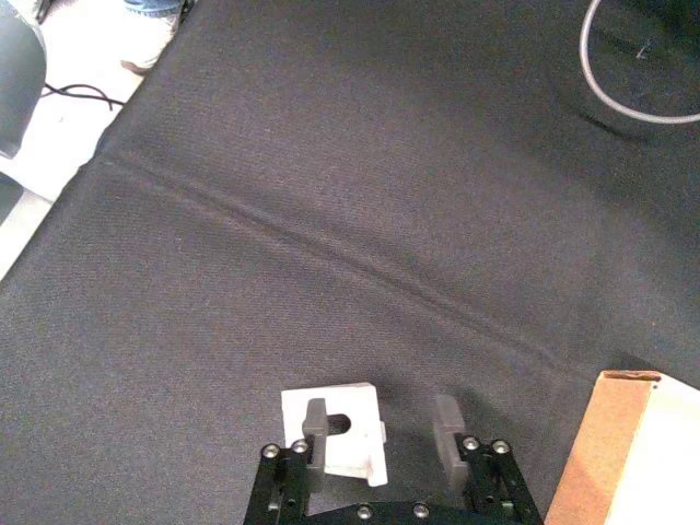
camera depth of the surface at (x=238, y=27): 231mm
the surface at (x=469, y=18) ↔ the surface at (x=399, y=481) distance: 242mm
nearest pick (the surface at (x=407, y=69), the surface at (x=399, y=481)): the surface at (x=399, y=481)
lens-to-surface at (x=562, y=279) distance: 212mm
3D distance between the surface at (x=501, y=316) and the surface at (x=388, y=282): 57mm
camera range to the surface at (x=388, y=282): 208mm
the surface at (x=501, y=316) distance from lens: 207mm
